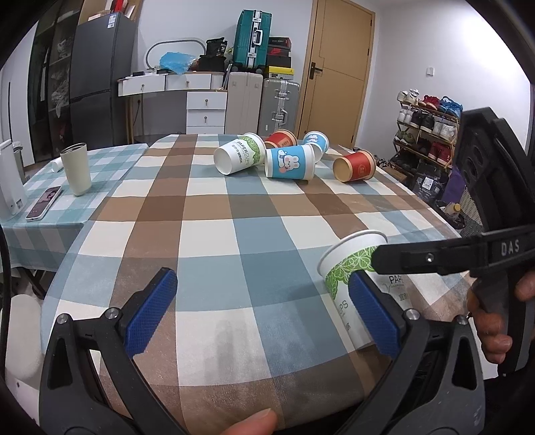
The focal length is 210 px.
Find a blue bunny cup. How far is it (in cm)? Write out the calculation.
Location: (288, 162)
Edges: (264, 161), (315, 161)
Apparent size = 315 - 264 = 51 px
Real size: about 9.1 cm
Depth = focal length * real size / apparent size = 210 * 9.1 / 51 = 37.5 cm
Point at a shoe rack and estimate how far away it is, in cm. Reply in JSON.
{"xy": [430, 136], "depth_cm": 136.4}
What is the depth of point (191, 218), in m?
0.258
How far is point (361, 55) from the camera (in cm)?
192.6
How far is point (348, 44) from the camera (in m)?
1.820
